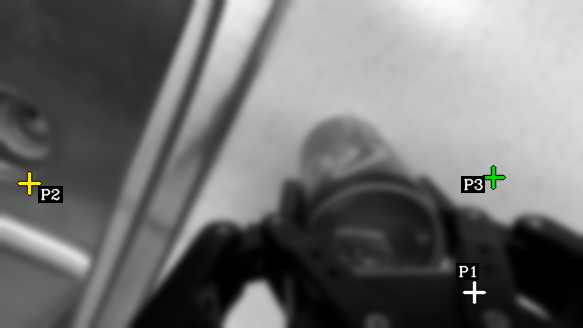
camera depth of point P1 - 7.9 cm
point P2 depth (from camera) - 37.7 cm
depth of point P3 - 23.3 cm
